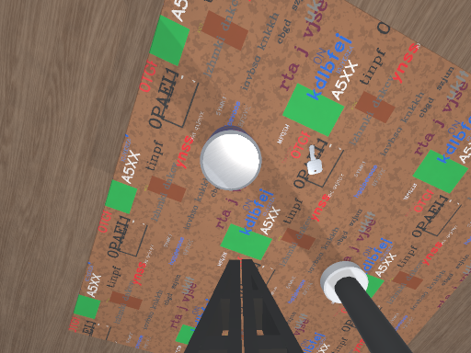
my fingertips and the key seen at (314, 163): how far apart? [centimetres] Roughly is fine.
~32 centimetres
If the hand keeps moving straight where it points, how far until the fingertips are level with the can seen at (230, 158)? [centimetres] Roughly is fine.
~17 centimetres
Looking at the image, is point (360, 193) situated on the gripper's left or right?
Right
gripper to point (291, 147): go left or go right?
Right
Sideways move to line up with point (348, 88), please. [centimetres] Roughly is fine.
Right by 17 centimetres
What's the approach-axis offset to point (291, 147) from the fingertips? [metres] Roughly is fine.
~0.29 metres
